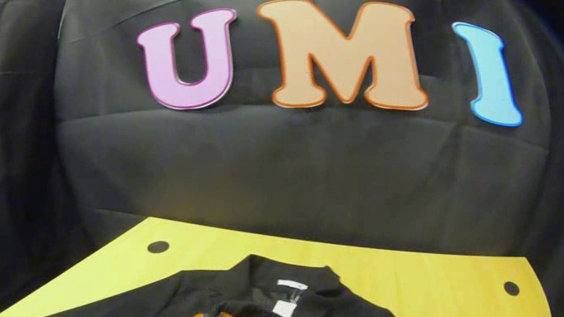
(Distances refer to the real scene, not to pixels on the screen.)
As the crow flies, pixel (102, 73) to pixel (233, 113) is 46.1 cm.
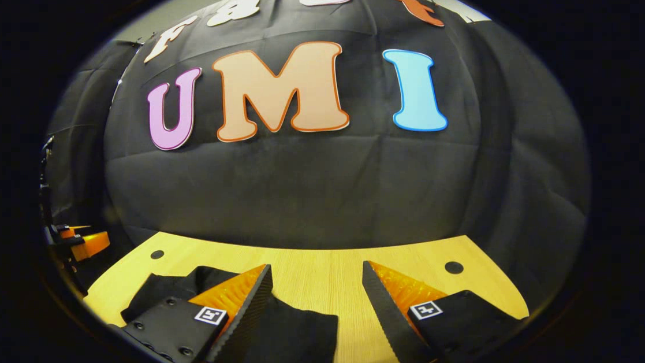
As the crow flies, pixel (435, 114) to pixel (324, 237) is 50.3 cm.
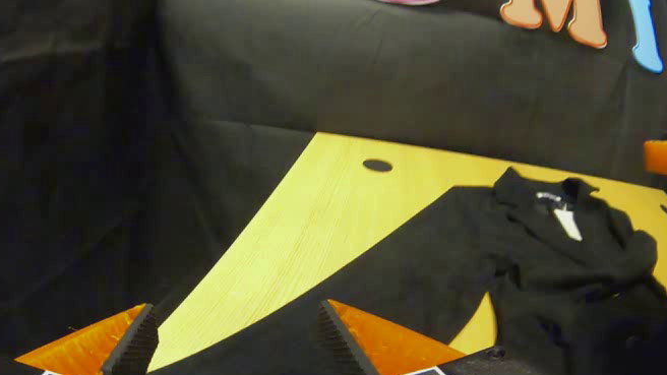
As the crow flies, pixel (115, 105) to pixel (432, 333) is 61.0 cm.
